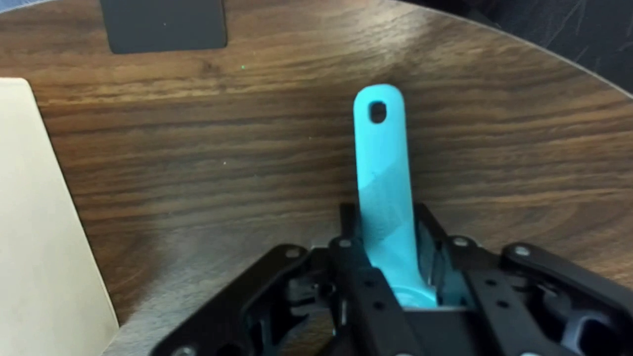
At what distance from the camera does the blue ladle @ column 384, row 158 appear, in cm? 15.5
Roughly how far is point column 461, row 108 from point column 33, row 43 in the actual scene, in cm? 18.8
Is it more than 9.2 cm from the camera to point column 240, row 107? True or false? True.
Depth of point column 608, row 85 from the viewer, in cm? 15.9
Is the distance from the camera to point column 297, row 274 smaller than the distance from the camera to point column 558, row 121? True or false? True.
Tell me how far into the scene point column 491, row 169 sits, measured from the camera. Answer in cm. 17.0
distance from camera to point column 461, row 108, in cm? 16.2
